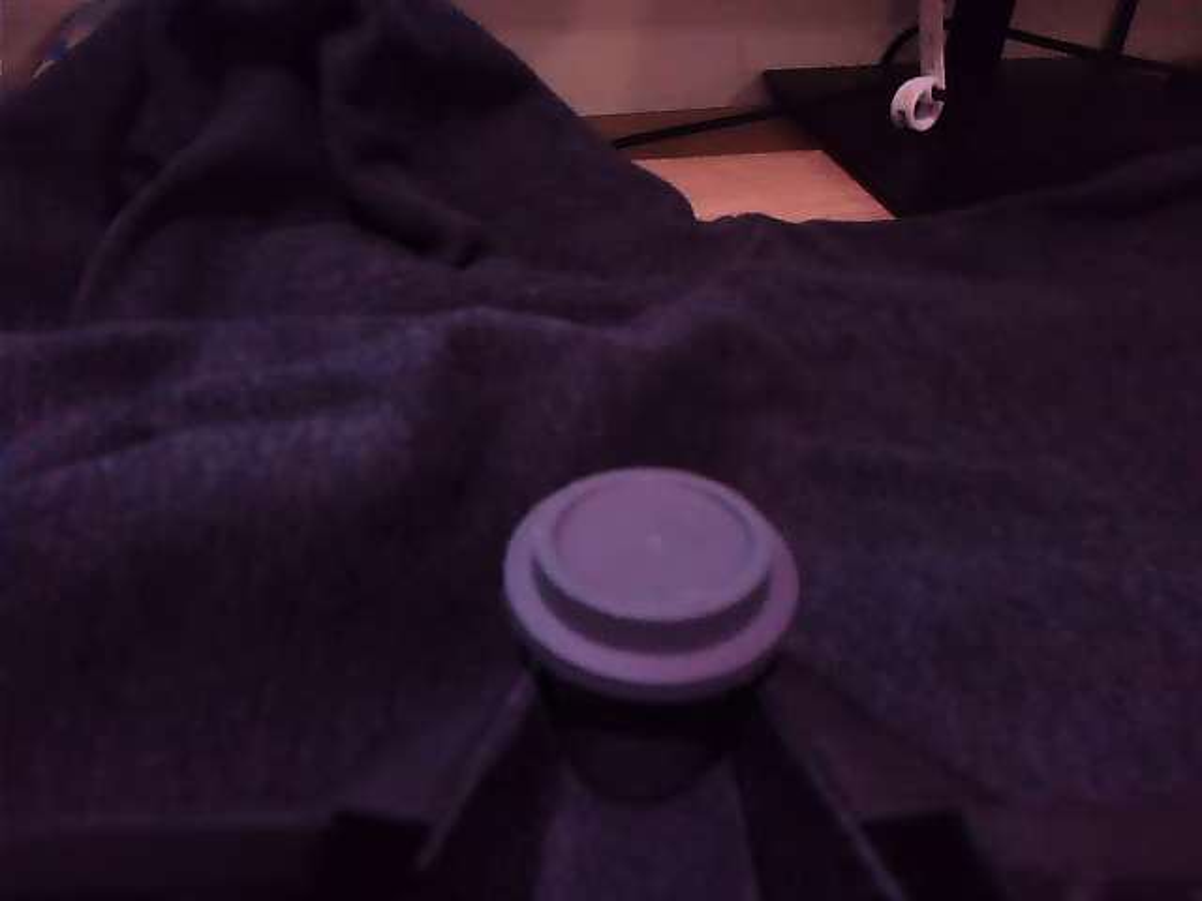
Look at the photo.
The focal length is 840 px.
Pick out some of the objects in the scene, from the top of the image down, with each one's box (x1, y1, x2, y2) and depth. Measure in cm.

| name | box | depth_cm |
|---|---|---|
| dark gray cloth | [0, 0, 1202, 826] | 19.2 |
| black monitor stand | [763, 0, 1202, 216] | 34.0 |
| white plastic hook | [890, 0, 947, 131] | 33.0 |
| black cable | [879, 26, 1198, 77] | 40.7 |

